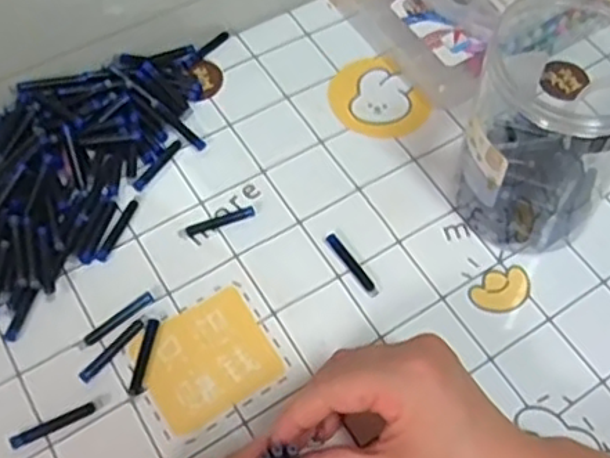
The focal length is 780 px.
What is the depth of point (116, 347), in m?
0.467
